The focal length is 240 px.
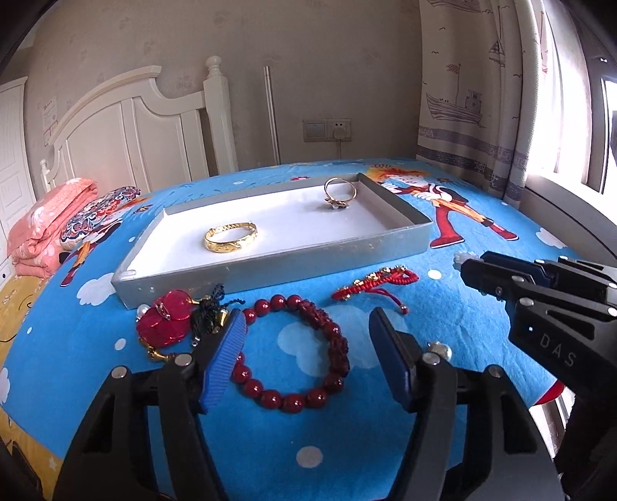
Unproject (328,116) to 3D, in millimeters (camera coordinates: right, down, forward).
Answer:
(77, -501, 765)

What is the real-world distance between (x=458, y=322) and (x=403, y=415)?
8.1cm

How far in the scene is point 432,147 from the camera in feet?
1.779

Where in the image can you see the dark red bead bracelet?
(298, 351)

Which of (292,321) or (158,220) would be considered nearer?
(292,321)

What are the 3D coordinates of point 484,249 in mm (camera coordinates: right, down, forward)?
(193, -5, 207)

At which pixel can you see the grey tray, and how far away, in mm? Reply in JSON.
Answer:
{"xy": [269, 265], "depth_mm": 177}

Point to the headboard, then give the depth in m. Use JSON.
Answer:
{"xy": [154, 130], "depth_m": 0.736}

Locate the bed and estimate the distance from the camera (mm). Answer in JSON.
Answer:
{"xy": [472, 200], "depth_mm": 325}

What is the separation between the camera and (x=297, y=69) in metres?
0.668

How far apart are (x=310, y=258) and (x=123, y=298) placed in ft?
0.563

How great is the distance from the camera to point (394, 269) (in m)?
0.184

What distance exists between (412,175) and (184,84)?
2.992ft

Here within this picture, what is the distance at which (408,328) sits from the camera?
0.144m

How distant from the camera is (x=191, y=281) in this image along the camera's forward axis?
0.169 meters

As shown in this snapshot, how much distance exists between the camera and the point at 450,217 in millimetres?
273

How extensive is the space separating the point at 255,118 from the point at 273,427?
91.6 cm

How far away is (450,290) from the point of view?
16.7cm

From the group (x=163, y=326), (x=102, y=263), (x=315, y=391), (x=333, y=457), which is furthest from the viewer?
(x=102, y=263)

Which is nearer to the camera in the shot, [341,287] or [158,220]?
[341,287]

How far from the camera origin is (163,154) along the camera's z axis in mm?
796
